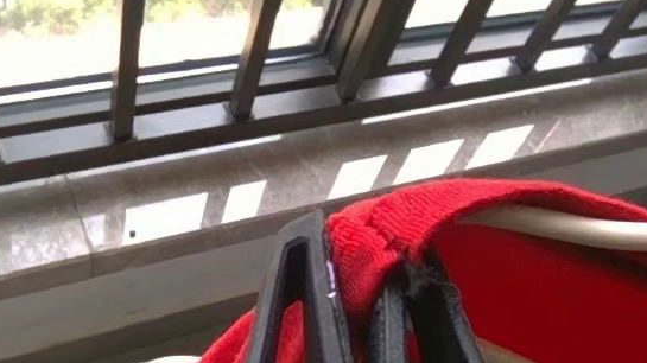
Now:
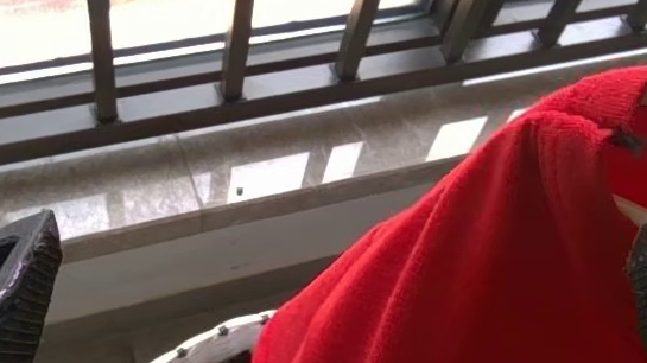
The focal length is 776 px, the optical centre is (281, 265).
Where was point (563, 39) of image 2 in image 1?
[455, 79]
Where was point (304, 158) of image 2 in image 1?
[201, 198]
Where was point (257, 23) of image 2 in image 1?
[146, 62]
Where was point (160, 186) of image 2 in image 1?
[48, 230]
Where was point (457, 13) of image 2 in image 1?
[350, 54]
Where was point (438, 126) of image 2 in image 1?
[338, 165]
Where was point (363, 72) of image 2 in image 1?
[258, 111]
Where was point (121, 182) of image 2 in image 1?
[5, 225]
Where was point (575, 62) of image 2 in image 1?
[467, 101]
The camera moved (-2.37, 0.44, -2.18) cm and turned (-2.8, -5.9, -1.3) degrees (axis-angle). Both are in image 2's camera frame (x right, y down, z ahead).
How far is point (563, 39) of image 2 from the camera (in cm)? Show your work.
Same point in image 1: (455, 79)
Lens distortion: small
Corrected for the turn = (455, 79) rotated by (2.8, 5.9, 1.3) degrees = (549, 37)
Shift in x = 549 - 563 = -14 px
Pixels from centre = 549 - 281 = 268 px
Depth = (focal length * move right - pixels from centre * move ahead) / shift = (776 * (-2.37) - 268 * (-2.18)) / (-14) = (-1839.12 - (-584.24)) / (-14) = -1254.88 / (-14) = 89.6 cm
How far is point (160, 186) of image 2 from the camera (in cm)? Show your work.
Same point in image 1: (48, 230)
Lens distortion: small
Corrected for the turn = (48, 230) rotated by (2.8, 5.9, 1.3) degrees = (133, 189)
Shift in x = 133 - 160 = -27 px
Pixels from centre = 133 - 281 = -148 px
Depth = (focal length * move right - pixels from centre * move ahead) / shift = (776 * (-2.37) - (-148) * (-2.18)) / (-27) = (-1839.12 - 322.64) / (-27) = -2161.76 / (-27) = 80.1 cm
